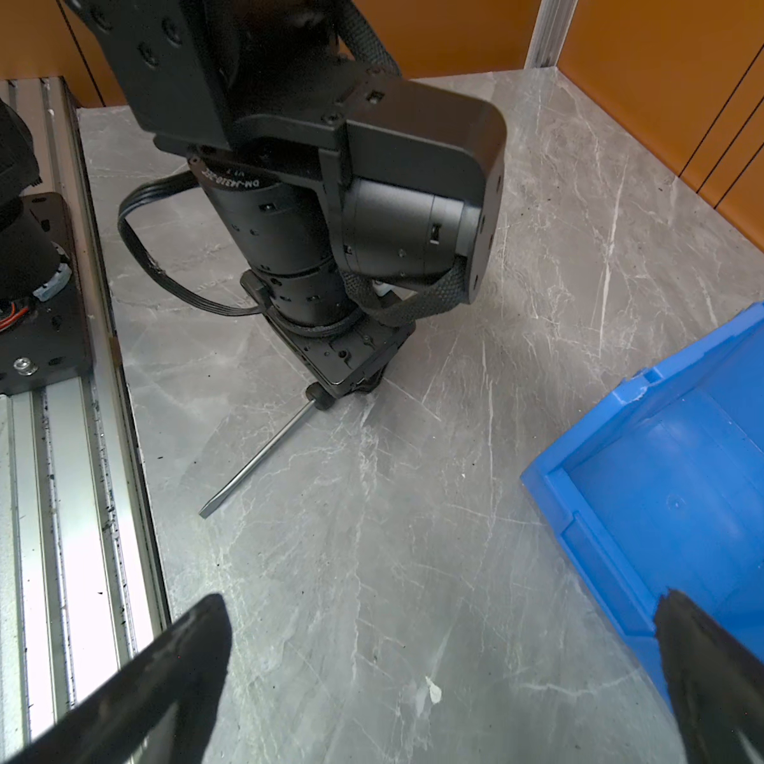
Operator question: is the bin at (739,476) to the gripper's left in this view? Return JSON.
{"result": false}
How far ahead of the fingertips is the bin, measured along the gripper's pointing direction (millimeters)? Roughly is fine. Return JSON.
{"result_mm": 219}
